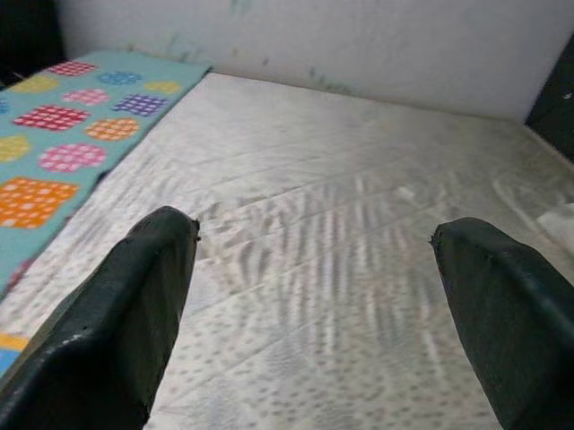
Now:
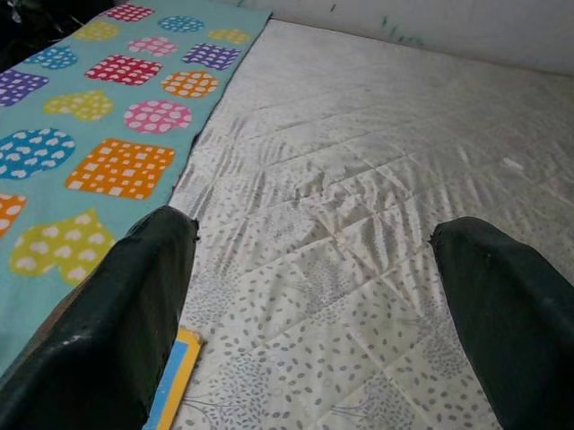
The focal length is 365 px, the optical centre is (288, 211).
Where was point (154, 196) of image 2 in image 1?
[45, 226]
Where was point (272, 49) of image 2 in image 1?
[202, 98]
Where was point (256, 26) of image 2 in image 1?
[193, 78]
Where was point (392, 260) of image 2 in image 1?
[261, 277]
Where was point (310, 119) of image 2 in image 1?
[220, 157]
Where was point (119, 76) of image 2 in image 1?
[46, 123]
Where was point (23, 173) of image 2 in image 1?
out of view
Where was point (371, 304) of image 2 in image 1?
[228, 315]
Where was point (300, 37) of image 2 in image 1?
[233, 87]
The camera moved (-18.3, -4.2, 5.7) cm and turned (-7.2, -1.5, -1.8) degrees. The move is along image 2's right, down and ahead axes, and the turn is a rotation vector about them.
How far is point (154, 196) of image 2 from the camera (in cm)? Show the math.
In image 1: (45, 226)
Lens distortion: small
With the camera's turn undone = (45, 226) rotated by (7.2, 1.5, 1.8) degrees = (58, 173)
Shift in x = 58 - 154 = -96 px
Pixels from centre = 58 - 288 = -230 px
Depth = (focal length * move right - pixels from centre * move ahead) / shift = (365 * (-18.3) - (-230) * 5.7) / (-96) = (-6679.5 - (-1311)) / (-96) = -5368.5 / (-96) = 55.9 cm
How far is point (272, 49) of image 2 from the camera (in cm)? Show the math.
In image 1: (202, 98)
Lens distortion: small
With the camera's turn undone = (202, 98) rotated by (7.2, 1.5, 1.8) degrees = (213, 44)
Shift in x = 213 - 272 = -59 px
Pixels from centre = 213 - 288 = -75 px
Depth = (focal length * move right - pixels from centre * move ahead) / shift = (365 * (-18.3) - (-75) * 5.7) / (-59) = (-6679.5 - (-427.5)) / (-59) = -6252 / (-59) = 106.0 cm
